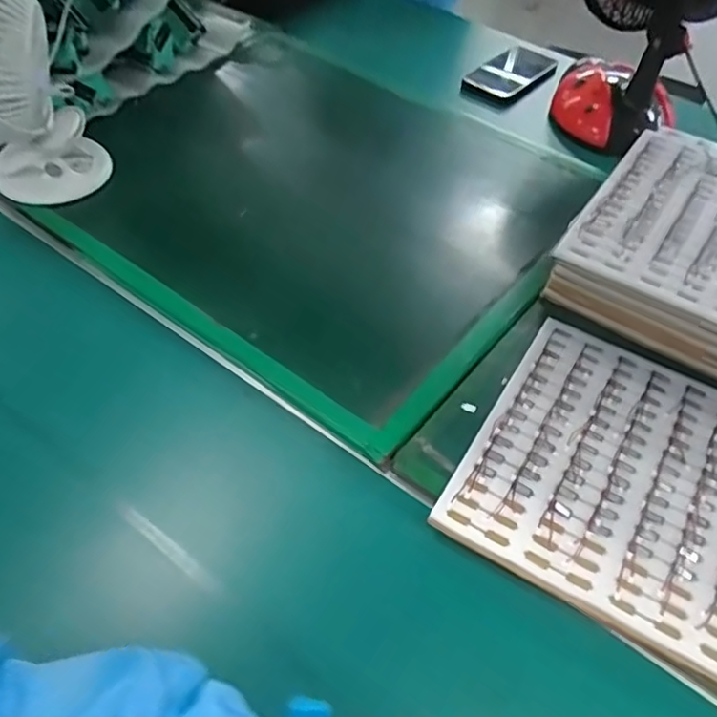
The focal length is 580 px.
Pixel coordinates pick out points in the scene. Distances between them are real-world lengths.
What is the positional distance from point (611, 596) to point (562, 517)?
0.062 meters

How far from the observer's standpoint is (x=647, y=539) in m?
0.394

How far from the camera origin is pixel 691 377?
501 mm

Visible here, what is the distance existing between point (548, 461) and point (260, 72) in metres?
0.683

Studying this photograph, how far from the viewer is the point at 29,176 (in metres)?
0.605

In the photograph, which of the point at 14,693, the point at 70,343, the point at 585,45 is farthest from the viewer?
the point at 585,45

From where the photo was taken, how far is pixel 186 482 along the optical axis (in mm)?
1487

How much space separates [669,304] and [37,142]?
0.585m

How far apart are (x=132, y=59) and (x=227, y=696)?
67.6cm

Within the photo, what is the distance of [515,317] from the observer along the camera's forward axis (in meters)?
0.548

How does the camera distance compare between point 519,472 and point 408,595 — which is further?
point 408,595

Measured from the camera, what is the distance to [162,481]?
145.2 cm

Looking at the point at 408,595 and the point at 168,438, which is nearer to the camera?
the point at 408,595

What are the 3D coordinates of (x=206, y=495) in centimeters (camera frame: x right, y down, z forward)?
(-40.4, 37.3, 155.0)

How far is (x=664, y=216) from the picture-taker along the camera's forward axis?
1.686ft

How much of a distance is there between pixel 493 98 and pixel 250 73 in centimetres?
33.0

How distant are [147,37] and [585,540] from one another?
2.271 feet

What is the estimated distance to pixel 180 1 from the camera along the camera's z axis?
75.9cm

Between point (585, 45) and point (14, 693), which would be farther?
point (585, 45)

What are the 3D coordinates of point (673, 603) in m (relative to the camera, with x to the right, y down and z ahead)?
(0.213, 0.166, 0.364)

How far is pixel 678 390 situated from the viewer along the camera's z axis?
484 millimetres

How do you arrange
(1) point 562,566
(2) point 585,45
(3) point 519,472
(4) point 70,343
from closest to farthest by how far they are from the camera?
(1) point 562,566
(3) point 519,472
(4) point 70,343
(2) point 585,45

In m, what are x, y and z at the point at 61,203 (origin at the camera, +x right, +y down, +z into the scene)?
(-0.301, -0.153, 0.636)
